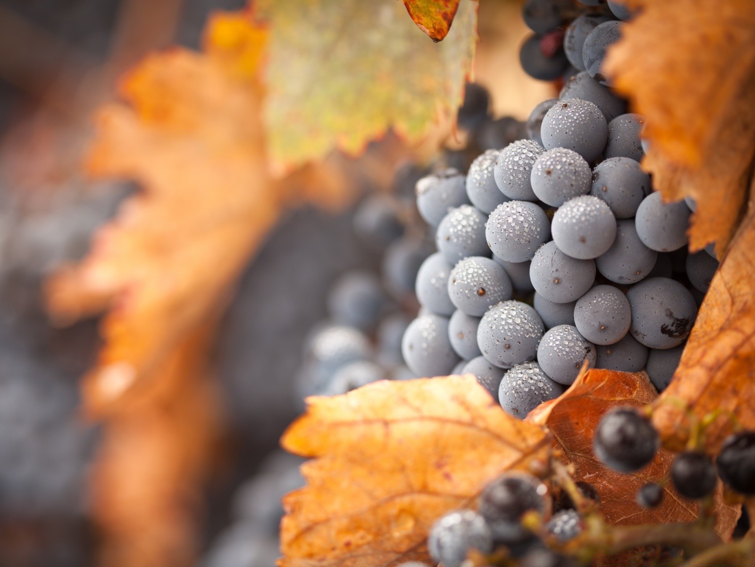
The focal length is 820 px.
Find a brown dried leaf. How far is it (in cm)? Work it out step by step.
Location: (608, 482)
Edge pixels: (566, 391), (722, 536)
Apparent size = √((722 - 566)² + (536 - 391)²) = 213 px
Real size ≈ 4.3 cm
Depth = focal length · real size / apparent size = 820 · 4.3 / 213 = 16.6 cm
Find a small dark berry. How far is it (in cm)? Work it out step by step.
Location: (510, 504)
Edge pixels: (492, 534), (528, 476)
Apparent size = √((528 - 492)² + (534 - 476)²) = 68 px
Real size ≈ 1.2 cm
Depth = focal length · real size / apparent size = 820 · 1.2 / 68 = 14.5 cm
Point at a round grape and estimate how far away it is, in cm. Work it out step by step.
Location: (661, 312)
Edge pixels: (650, 278), (672, 347)
Apparent size = √((672 - 650)² + (347 - 278)²) = 72 px
Real size ≈ 1.5 cm
Depth = focal length · real size / apparent size = 820 · 1.5 / 72 = 17.1 cm
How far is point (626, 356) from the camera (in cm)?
17.2
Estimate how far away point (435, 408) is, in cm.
16.4
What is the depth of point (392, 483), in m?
0.17
